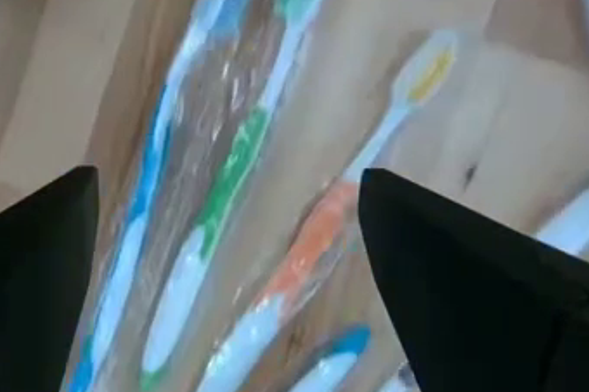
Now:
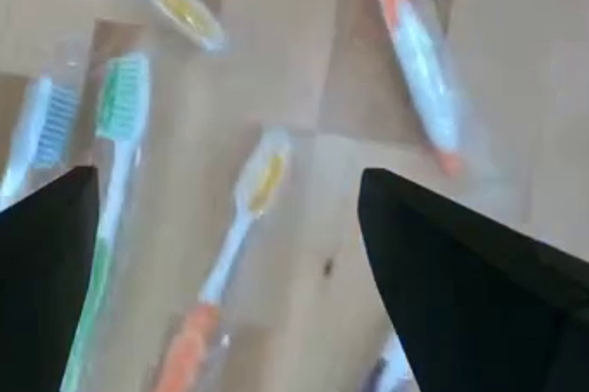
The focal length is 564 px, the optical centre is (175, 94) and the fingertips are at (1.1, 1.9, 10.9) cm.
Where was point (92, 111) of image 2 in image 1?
out of view
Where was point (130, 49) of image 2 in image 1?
out of view
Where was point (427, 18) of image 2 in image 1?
out of view
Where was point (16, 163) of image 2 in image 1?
[197, 27]
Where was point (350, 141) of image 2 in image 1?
[516, 52]
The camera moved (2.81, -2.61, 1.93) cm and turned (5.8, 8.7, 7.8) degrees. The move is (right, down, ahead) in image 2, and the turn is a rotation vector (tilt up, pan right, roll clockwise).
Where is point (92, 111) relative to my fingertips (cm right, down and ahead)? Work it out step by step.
Same point in image 1: out of view, so can't triangulate
Depth by eye ≈ 19.9 cm
Right of the camera = (x - centre x) * depth / focal length = (92 - 175) * 19.9 / 564 = -2.9 cm
Down from the camera = (y - centre y) * depth / focal length = (111 - 94) * 19.9 / 564 = 0.6 cm
Offset = (right, down, depth) - fingertips = (-2.9, 0.6, 19.9) - (1.1, 1.9, 10.9) = (-4.0, -1.3, 9.0) cm
If I closed now, would that point be between the fingertips? no
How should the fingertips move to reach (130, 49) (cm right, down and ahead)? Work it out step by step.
Same point in image 1: out of view, so can't triangulate
Depth by eye ≈ 20.4 cm
Right of the camera = (x - centre x) * depth / focal length = (130 - 175) * 20.4 / 564 = -1.6 cm
Down from the camera = (y - centre y) * depth / focal length = (49 - 94) * 20.4 / 564 = -1.6 cm
Offset = (right, down, depth) - fingertips = (-1.6, -1.6, 20.4) - (1.1, 1.9, 10.9) = (-2.7, -3.5, 9.5) cm
If I closed now, would that point be between the fingertips? no
